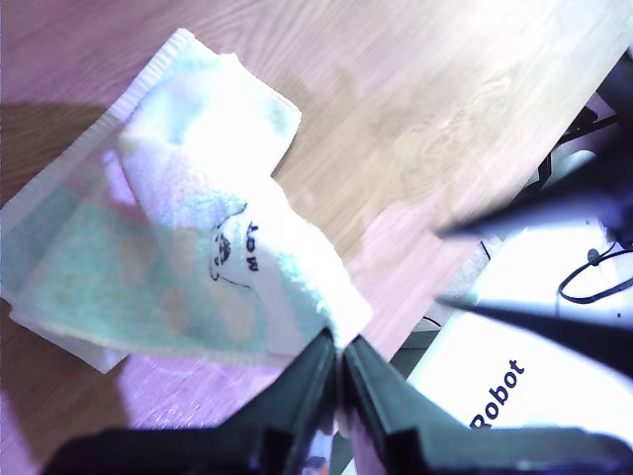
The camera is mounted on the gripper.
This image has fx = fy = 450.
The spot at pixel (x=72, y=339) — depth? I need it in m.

From the lens, the spot at pixel (x=72, y=339) is about 0.292 metres away.

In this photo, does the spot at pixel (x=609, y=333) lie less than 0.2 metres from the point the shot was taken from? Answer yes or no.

yes

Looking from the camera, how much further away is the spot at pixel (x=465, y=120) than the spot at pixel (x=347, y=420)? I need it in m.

The depth of the spot at pixel (x=465, y=120) exceeds that of the spot at pixel (x=347, y=420) by 0.332 metres.

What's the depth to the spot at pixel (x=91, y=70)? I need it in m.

Measured from the camera, the spot at pixel (x=91, y=70) is 0.327 metres away.

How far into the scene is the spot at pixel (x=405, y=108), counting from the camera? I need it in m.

Looking through the camera, the spot at pixel (x=405, y=108) is about 0.423 metres away.

